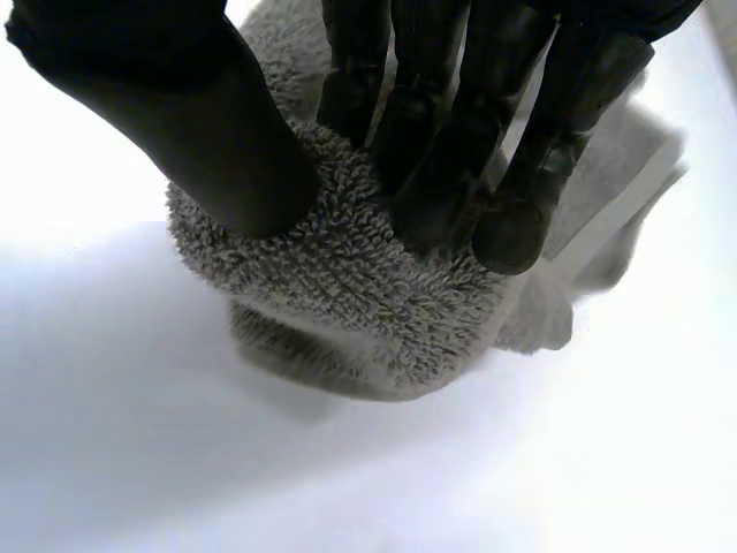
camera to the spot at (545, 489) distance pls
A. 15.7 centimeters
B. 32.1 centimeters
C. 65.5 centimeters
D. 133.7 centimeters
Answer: B
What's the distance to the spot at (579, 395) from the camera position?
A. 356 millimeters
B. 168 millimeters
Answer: A
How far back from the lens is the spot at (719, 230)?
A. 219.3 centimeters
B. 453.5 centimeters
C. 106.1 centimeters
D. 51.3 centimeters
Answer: D
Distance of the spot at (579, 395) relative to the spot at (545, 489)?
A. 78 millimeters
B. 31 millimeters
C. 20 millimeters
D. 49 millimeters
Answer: A
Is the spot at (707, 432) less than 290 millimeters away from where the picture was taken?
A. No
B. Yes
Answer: A
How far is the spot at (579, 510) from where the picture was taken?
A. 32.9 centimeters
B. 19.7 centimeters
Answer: A
